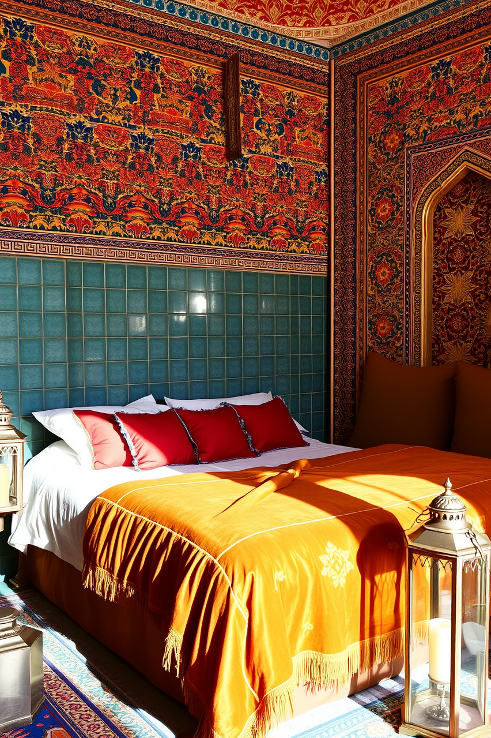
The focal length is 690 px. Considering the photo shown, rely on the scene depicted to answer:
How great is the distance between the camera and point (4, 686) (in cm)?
277

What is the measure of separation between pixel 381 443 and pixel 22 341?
2774 mm

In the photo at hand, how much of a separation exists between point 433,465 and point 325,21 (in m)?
3.97

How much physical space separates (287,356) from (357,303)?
0.77 metres

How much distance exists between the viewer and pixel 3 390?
14.3ft

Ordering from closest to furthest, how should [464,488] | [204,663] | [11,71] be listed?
[204,663] → [464,488] → [11,71]

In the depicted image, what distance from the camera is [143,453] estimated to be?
4197mm

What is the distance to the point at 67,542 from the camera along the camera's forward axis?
145 inches

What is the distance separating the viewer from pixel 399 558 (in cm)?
303

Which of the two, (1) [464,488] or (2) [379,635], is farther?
(1) [464,488]

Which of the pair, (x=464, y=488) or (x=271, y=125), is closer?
(x=464, y=488)

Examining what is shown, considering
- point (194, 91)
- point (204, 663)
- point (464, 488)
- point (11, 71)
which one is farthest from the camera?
point (194, 91)

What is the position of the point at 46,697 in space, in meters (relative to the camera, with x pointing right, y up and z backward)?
(-0.87, -1.44, -3.02)

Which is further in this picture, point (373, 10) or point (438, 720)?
point (373, 10)

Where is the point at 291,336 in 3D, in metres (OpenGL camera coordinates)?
(0.40, 0.28, -5.93)

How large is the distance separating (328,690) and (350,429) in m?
3.35

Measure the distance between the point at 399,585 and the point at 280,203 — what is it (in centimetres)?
368

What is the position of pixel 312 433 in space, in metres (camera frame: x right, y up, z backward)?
(0.60, -0.57, -6.15)

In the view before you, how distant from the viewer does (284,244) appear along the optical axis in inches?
231

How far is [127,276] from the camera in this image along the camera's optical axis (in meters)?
4.90

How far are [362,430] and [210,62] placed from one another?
3.11 metres

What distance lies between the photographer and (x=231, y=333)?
5531 mm

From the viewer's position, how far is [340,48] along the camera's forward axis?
5982 millimetres
